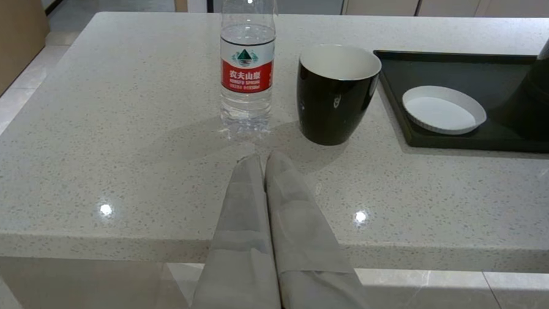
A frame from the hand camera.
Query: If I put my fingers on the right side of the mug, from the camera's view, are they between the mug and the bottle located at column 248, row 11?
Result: no
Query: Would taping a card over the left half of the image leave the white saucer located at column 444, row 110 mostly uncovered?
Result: yes
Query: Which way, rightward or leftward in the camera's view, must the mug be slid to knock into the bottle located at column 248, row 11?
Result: leftward
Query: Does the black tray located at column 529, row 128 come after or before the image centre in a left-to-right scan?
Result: after
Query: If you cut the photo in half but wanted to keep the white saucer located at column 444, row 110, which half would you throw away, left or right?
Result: left
